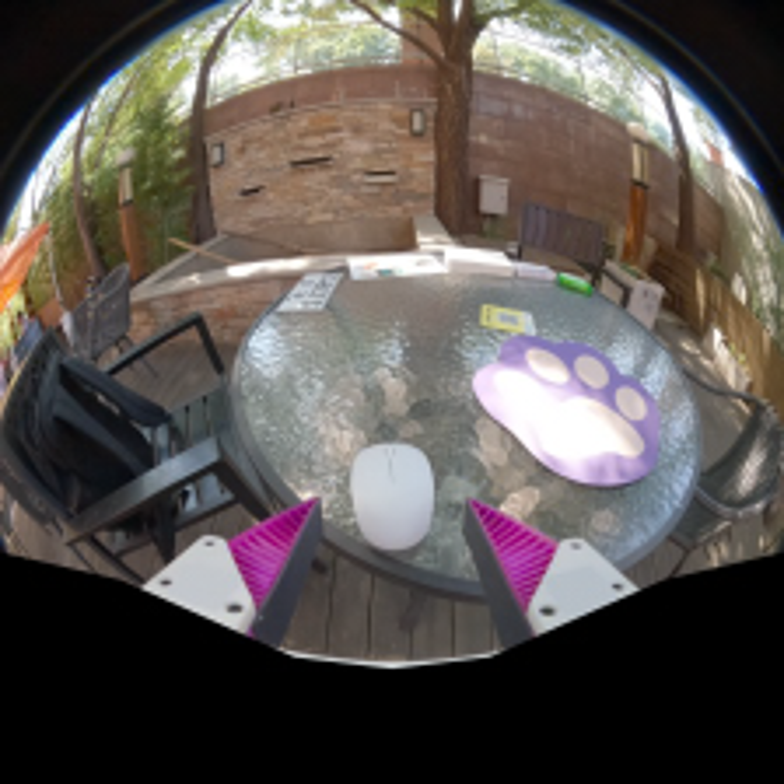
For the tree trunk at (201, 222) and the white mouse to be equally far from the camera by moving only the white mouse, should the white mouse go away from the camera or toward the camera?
away from the camera
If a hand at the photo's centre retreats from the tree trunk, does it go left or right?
right
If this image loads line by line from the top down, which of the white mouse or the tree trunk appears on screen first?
the tree trunk
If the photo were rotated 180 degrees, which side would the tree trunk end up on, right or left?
right
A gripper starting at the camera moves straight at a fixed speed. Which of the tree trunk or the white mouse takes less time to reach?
the white mouse
